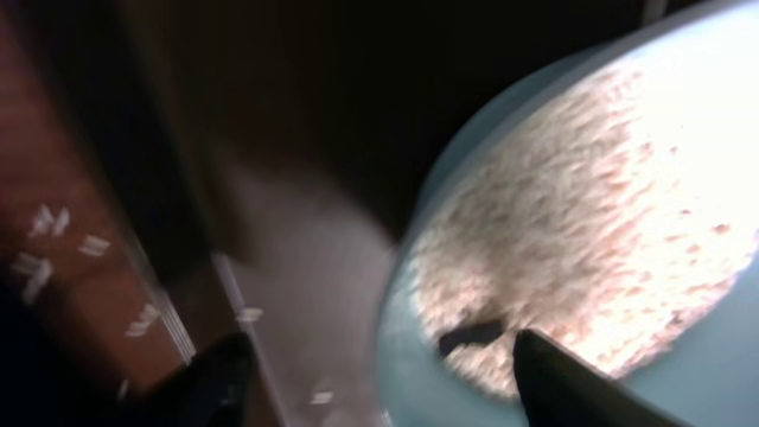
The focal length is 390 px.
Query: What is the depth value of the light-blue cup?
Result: around 0.116m
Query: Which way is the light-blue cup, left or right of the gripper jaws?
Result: right
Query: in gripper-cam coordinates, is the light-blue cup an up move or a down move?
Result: down
